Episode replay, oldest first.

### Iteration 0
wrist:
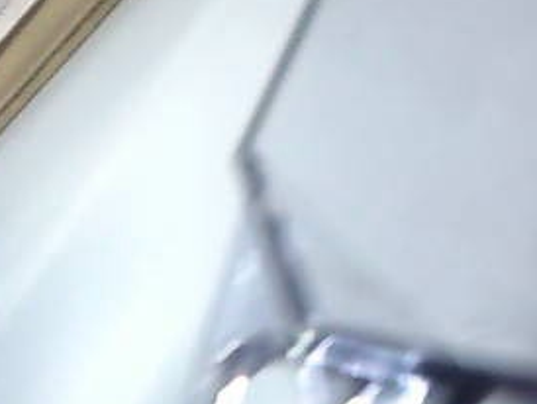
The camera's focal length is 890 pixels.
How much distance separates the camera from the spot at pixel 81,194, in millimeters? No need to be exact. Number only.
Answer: 351
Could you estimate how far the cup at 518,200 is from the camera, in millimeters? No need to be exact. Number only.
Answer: 215
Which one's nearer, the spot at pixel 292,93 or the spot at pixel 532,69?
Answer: spot at pixel 532,69

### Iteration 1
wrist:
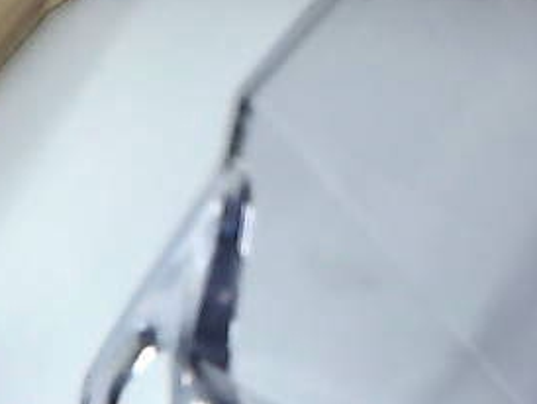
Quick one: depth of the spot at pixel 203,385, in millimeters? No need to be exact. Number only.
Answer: 228
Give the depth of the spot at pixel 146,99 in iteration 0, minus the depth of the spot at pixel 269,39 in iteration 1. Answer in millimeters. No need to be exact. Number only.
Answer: 77

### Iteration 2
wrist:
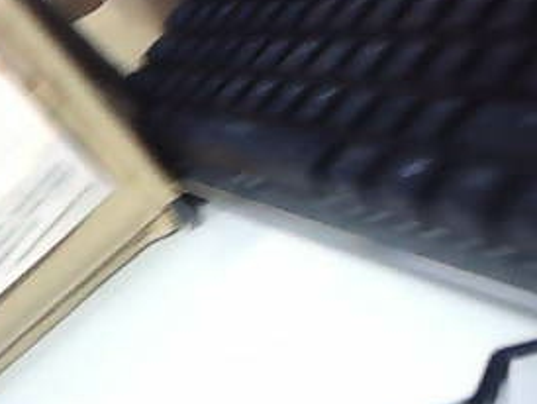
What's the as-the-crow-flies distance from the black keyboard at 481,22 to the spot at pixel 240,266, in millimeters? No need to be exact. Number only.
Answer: 127
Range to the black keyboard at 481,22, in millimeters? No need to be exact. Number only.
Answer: 266

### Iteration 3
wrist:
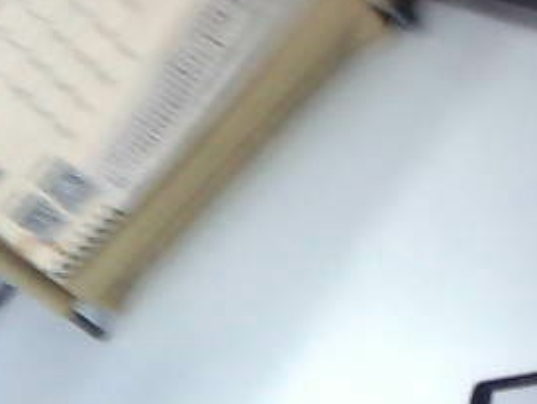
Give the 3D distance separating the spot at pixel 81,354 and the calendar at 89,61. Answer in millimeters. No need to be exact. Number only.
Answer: 138
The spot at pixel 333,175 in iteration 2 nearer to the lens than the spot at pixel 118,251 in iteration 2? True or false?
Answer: True.
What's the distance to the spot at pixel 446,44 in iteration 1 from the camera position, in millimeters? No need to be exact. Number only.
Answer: 231
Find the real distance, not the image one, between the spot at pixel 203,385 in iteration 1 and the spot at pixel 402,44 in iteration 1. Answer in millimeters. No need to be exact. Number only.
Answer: 104
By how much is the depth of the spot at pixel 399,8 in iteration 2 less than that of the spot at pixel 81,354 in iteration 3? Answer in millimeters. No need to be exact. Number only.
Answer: 93
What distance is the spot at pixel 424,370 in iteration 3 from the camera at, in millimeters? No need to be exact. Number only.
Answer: 243
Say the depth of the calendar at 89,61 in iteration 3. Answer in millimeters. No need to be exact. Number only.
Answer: 324
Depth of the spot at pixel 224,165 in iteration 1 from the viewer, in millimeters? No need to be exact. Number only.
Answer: 264
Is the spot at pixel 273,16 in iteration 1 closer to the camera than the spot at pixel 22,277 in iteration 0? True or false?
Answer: True.
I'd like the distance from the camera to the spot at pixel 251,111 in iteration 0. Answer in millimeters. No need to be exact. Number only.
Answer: 306
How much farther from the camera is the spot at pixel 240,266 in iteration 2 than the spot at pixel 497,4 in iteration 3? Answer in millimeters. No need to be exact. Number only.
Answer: 55
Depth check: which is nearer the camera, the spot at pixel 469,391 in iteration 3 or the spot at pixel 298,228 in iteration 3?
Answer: spot at pixel 469,391 in iteration 3
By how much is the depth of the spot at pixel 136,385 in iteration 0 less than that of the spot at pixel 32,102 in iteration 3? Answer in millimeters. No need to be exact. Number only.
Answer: 66
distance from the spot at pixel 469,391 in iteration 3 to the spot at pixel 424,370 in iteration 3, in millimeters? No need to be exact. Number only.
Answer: 17
